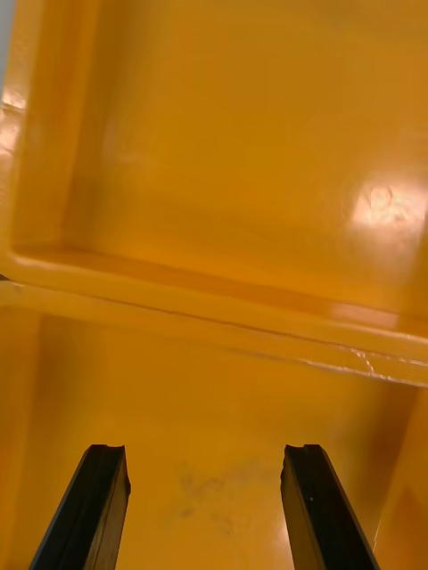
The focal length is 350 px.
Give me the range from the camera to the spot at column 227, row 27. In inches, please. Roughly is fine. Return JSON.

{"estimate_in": 10}

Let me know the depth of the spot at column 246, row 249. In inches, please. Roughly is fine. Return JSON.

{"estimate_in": 10}

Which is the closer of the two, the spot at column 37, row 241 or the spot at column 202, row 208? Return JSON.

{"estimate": "spot at column 37, row 241"}

